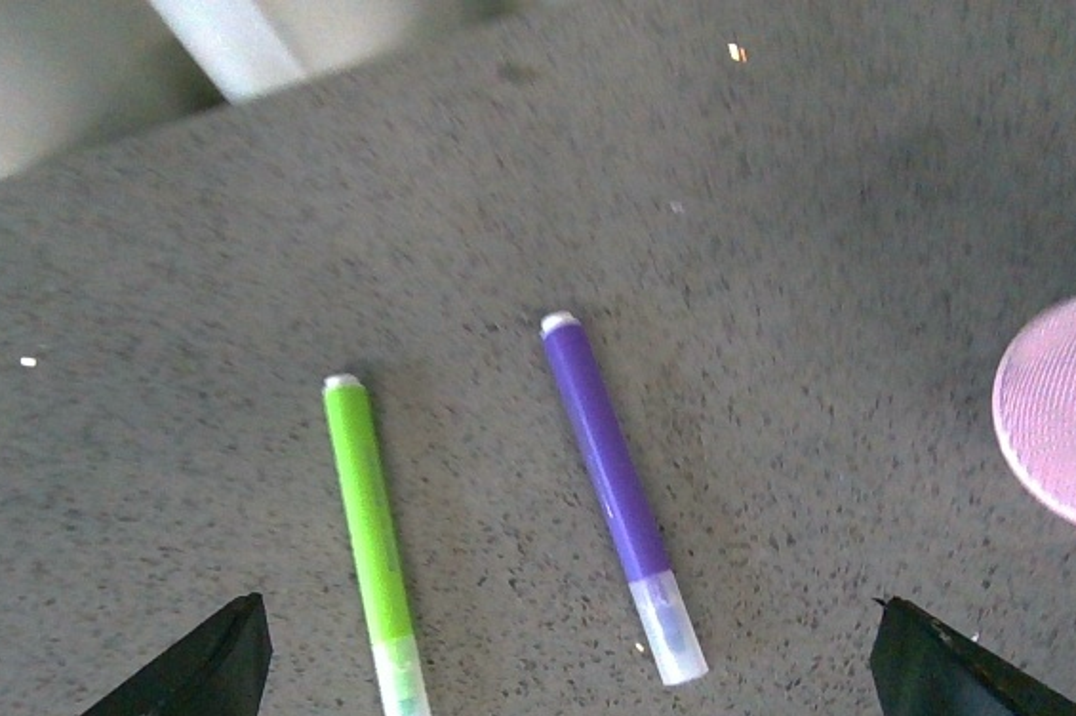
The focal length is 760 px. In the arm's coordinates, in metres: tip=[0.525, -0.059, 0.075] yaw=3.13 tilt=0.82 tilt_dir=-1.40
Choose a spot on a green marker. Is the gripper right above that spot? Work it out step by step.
Green marker: at (349, 410)
Going straight down, the gripper lands at: (603, 665)
Gap right in the image ≈ -0.089 m
Gap up in the image ≈ 0.087 m
Image right, in the arm's axes = (cos(yaw), sin(yaw)) = (cos(3.13), sin(3.13)) = (-1.000, 0.012)
Image up, in the arm's axes = (-sin(yaw), cos(yaw)) = (-0.012, -1.000)
Move = gap right × image right + gap up × image up = -0.089 × (-1.000, 0.012) + 0.087 × (-0.012, -1.000) = (0.088, -0.088) m
New position = tip + move = (0.525, -0.059) + (0.088, -0.088) = (0.613, -0.147) m
Length of the move = √(0.088² + (-0.088)²) = 0.124 m
Lined up (within 0.02 m)? 0.124 ≥ 0.02, so no
